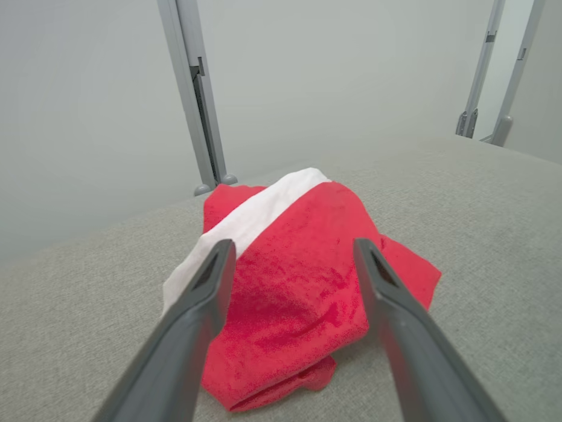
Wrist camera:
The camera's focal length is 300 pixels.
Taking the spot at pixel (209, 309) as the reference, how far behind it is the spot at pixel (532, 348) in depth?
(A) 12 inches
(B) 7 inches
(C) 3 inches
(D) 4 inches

(D) 4 inches

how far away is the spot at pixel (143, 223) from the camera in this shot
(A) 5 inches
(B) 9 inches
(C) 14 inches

(C) 14 inches

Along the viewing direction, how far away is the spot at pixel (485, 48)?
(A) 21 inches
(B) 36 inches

(B) 36 inches

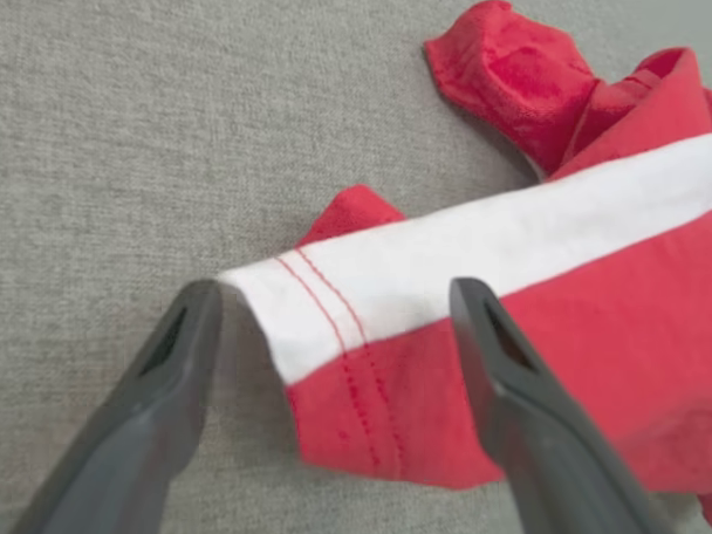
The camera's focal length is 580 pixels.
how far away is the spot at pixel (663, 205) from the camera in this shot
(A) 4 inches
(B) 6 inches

(B) 6 inches

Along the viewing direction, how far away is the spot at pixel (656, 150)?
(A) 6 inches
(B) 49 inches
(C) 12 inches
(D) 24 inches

(A) 6 inches

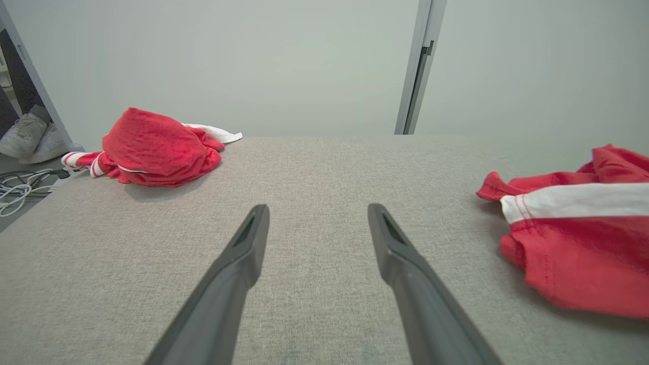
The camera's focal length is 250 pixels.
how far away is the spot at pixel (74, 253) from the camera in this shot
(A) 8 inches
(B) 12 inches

(A) 8 inches

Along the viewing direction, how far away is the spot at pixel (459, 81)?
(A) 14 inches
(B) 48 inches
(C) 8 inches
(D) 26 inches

(D) 26 inches

